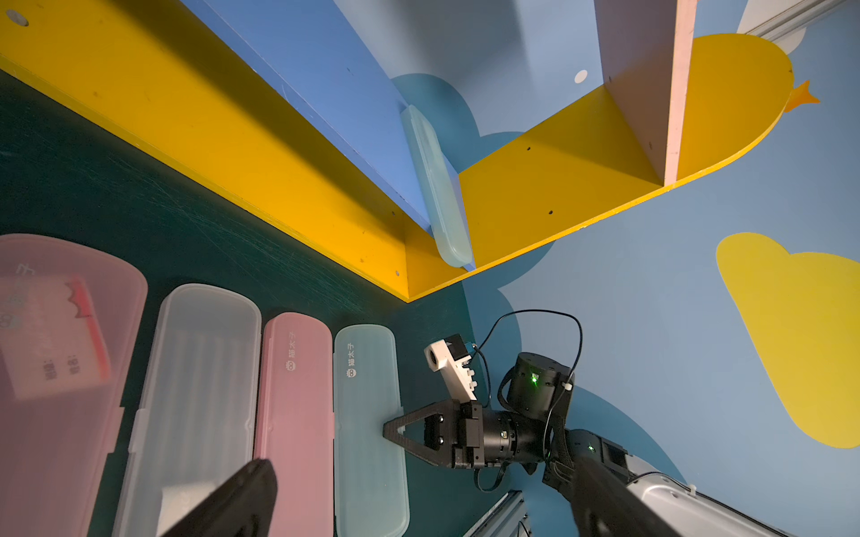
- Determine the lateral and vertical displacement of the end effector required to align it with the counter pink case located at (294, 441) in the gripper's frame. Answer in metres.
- Left 0.121 metres; down 0.154 metres
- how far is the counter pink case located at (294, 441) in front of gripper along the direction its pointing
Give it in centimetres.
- 13.0 centimetres
